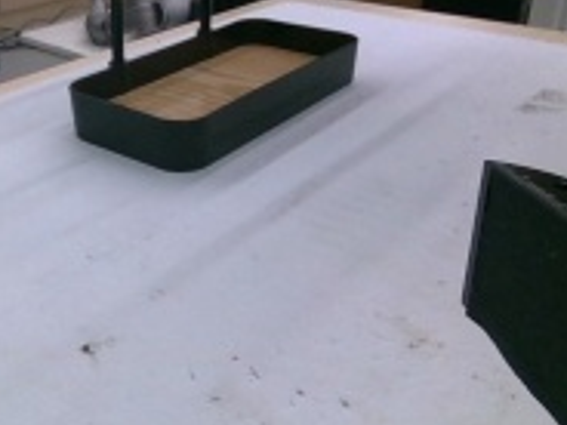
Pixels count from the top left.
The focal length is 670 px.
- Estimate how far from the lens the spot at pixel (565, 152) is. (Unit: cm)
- 40 cm.
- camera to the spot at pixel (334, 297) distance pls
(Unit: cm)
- Close to 27 cm.
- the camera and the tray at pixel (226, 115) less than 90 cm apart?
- yep
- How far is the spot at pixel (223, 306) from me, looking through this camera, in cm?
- It's roughly 26 cm from the lens.
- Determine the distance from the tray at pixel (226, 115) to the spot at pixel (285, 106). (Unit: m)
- Estimated: 0.06 m.
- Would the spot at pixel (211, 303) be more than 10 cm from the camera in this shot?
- yep
